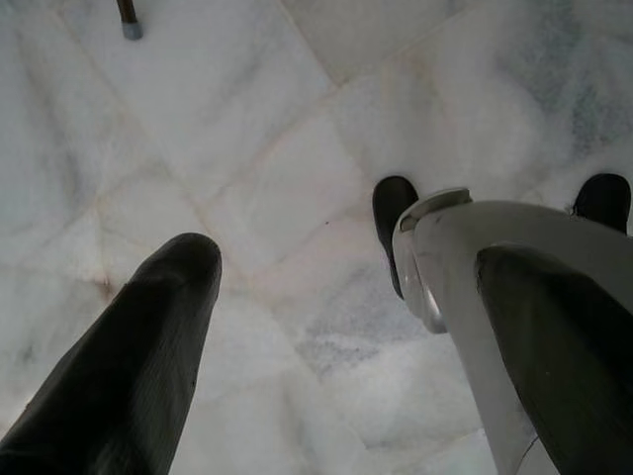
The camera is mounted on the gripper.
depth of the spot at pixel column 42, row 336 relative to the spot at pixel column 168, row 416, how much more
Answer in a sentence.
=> Measured from the camera, the spot at pixel column 42, row 336 sits behind the spot at pixel column 168, row 416 by 64.0 centimeters.
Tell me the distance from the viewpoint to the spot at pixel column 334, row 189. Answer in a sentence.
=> The camera is separated from the spot at pixel column 334, row 189 by 61.0 centimeters.
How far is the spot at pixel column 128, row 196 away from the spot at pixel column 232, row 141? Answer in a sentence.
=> In the real scene, the spot at pixel column 128, row 196 and the spot at pixel column 232, row 141 are separated by 19.6 centimeters, point to point.
